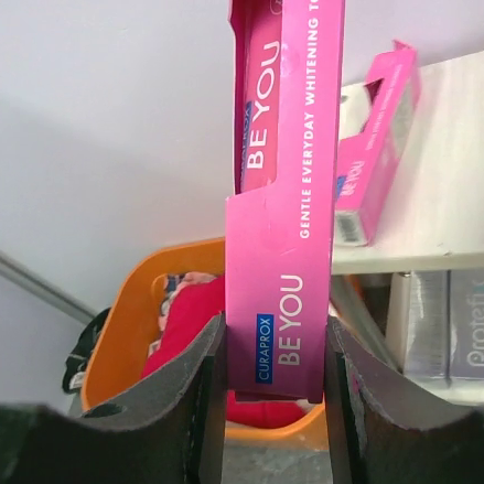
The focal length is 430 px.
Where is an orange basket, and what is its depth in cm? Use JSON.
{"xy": [119, 357], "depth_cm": 65.6}
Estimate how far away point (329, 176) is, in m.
0.123
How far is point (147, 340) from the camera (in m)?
0.708
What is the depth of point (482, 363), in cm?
44.9
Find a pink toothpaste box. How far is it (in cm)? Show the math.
Position in the image: (288, 41)
Endpoints: (228, 199), (333, 201)
Apparent size = sqrt((333 - 228)**2 + (201 - 199)**2) = 105 px
Physical size ~ 3.2 cm
Distance from the camera = focal length * physical size / apparent size = 430 * 3.2 / 105 = 13.1 cm
